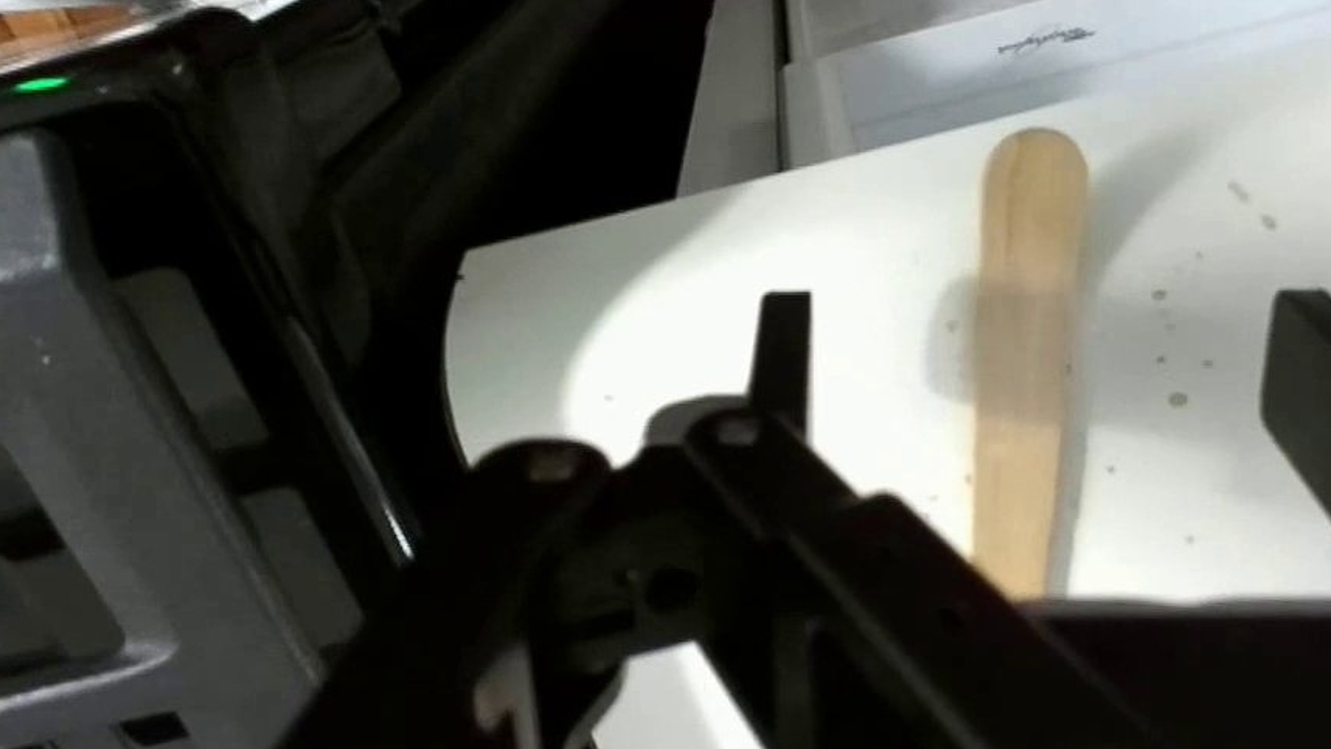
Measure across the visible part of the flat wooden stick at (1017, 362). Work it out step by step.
Real size: about 1.8 cm
Edges: (969, 359), (1075, 367)
Apparent size = sqrt((1075 - 969)^2 + (367 - 359)^2) = 106 px
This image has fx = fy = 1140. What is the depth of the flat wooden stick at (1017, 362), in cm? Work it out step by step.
Distance = focal length * real size / apparent size = 1140 * 1.8 / 106 = 19.4 cm
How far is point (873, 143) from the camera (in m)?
0.315
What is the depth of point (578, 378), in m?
0.188
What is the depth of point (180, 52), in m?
0.175
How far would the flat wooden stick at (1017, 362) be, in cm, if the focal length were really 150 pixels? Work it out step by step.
Distance = focal length * real size / apparent size = 150 * 1.8 / 106 = 2.5 cm
